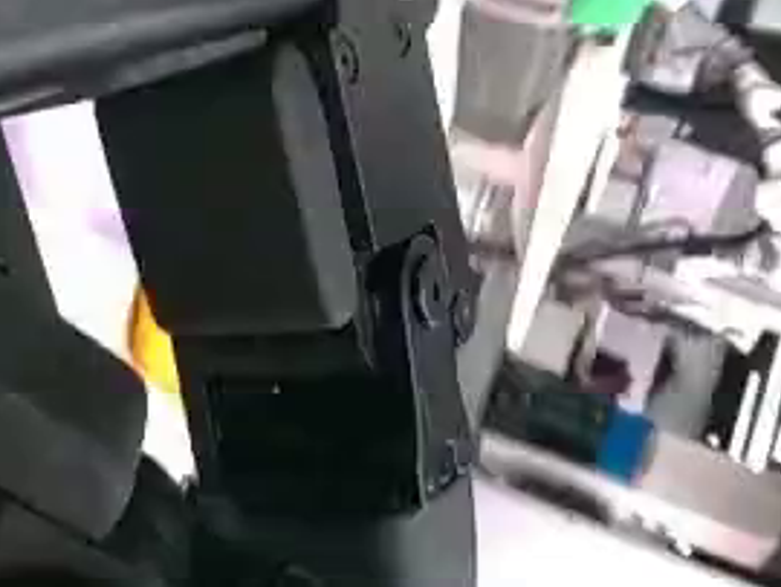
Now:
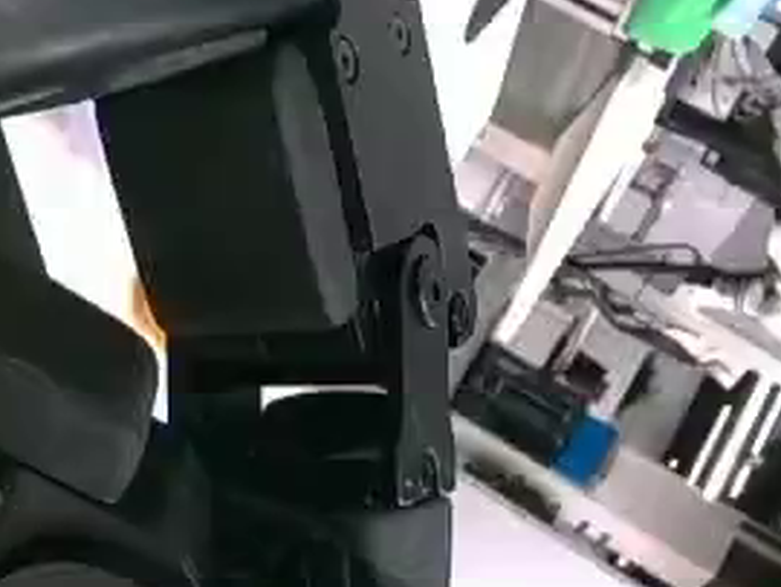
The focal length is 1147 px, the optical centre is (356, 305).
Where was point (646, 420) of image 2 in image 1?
[677, 404]
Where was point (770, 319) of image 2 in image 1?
[773, 275]
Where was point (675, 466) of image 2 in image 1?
[716, 444]
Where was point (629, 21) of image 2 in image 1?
[568, 9]
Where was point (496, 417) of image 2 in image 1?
[530, 429]
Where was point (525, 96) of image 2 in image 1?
[483, 102]
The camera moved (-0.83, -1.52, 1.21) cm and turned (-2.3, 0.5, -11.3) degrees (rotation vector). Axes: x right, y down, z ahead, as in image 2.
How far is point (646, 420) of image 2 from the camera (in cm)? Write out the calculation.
In image 1: (677, 404)
Lens distortion: small
With the camera's turn undone = (677, 404) rotated by (2.3, -0.5, 11.3) degrees = (644, 417)
Parallax in y = 417 − 420 = -3 px, too small to triangulate
Depth by eye ≈ 552.0 cm
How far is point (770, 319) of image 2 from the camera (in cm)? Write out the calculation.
In image 1: (773, 275)
Lens distortion: small
With the camera's turn undone = (773, 275) rotated by (2.3, -0.5, 11.3) degrees = (764, 310)
Parallax in y = 310 − 319 = -9 px, too small to triangulate
Depth by eye ≈ 254.3 cm
